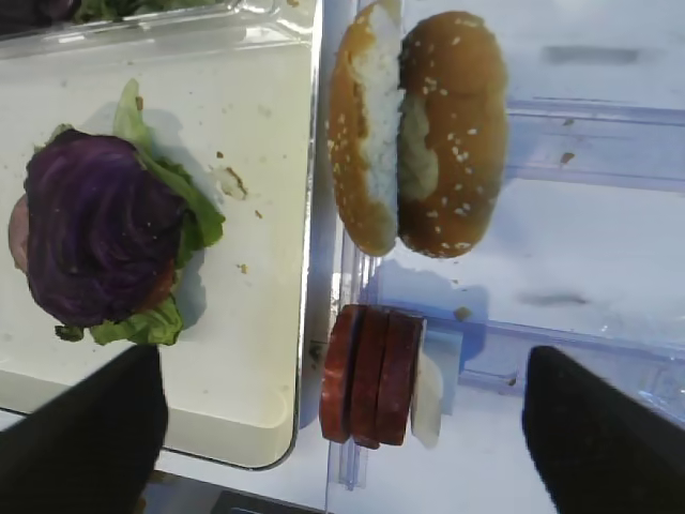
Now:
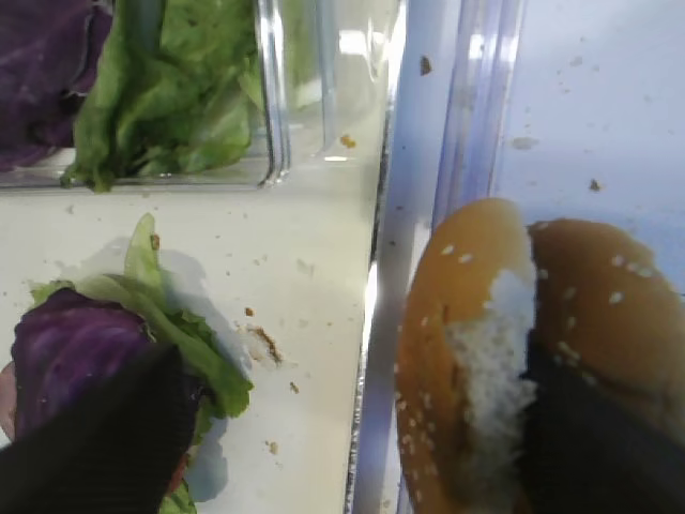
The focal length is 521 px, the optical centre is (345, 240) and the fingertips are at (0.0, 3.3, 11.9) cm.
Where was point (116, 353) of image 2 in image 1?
[115, 176]
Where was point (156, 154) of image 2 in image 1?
[145, 0]
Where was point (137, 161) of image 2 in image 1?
[132, 4]
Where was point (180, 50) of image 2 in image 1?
out of view
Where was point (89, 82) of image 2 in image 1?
out of view
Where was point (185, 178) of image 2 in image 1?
[171, 13]
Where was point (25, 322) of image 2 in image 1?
[36, 157]
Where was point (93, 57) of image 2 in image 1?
out of view
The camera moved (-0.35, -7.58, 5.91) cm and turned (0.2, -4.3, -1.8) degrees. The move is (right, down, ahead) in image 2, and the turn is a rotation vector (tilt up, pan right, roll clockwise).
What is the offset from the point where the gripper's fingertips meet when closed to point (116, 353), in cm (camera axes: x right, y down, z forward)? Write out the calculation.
Match in image 1: (115, 176)
Lens distortion: small
With the camera's turn undone = (115, 176) rotated by (-0.2, 4.3, 1.8) degrees = (162, 173)
Disparity in y = 173 - 353 = -180 px
Pixels from centre = 173 - 240 = -67 px
Depth = (focal length · move down - pixels from centre · move ahead) / disparity = (521 · (-7.58) - (-67) · 5.91) / (-180) = (-3949.18 - (-395.97)) / (-180) = -3553.21 / (-180) = 19.7 cm
Right of the camera = (x - centre x) · depth / focal length = (116 - 345) · 19.7 / 521 = -8.7 cm
Down from the camera = (y - centre y) · depth / focal length = (353 - 240) · 19.7 / 521 = 4.3 cm
Offset = (right, down, depth) - fingertips = (-8.7, 4.3, 19.7) - (0.0, 3.3, 11.9) = (-8.7, 1.0, 7.8) cm
If I closed now, would that point be between the fingertips? no
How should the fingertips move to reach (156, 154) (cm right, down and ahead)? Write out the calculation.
Match in image 1: (145, 0)
Lens distortion: small
With the camera's turn undone = (145, 0) rotated by (-0.2, 4.3, 1.8) degrees = (196, 3)
Disparity in y = 3 - 154 = -151 px
Pixels from centre = 3 - 240 = -237 px
Depth = (focal length · move down - pixels from centre · move ahead) / disparity = (521 · (-7.58) - (-237) · 5.91) / (-151) = (-3949.18 - (-1400.67)) / (-151) = -2548.51 / (-151) = 16.9 cm
Right of the camera = (x - centre x) · depth / focal length = (156 - 345) · 16.9 / 521 = -6.1 cm
Down from the camera = (y - centre y) · depth / focal length = (154 - 240) · 16.9 / 521 = -2.8 cm
Offset = (right, down, depth) - fingertips = (-6.1, -2.8, 16.9) - (0.0, 3.3, 11.9) = (-6.1, -6.1, 5.0) cm
If I closed now, would that point be between the fingertips? no
